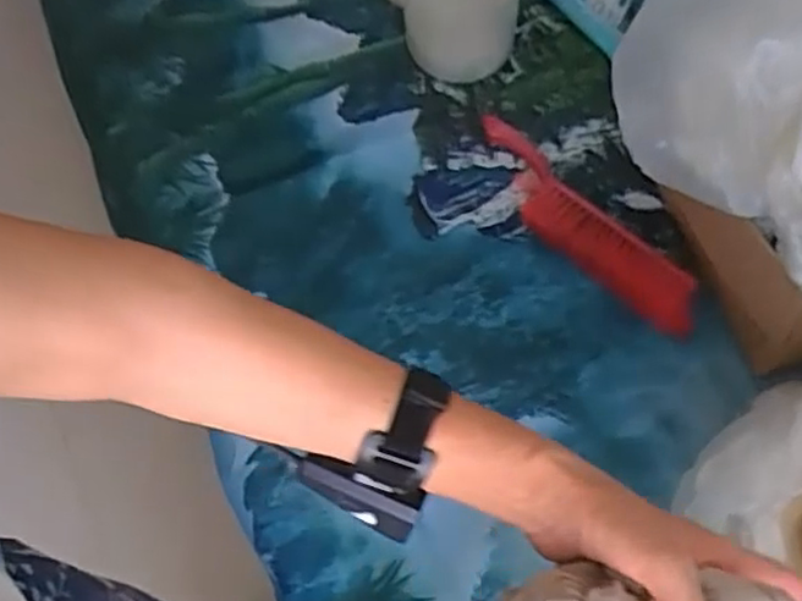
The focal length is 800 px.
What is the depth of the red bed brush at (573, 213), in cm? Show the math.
Edge pixels: (484, 135), (691, 311)
Physical span across the view ≈ 35.9 cm
Span in the image = √((691 - 484)² + (311 - 135)²) = 272 px
Depth = focal length × physical span / span in the image = 800 × 35.9 / 272 = 105.6 cm
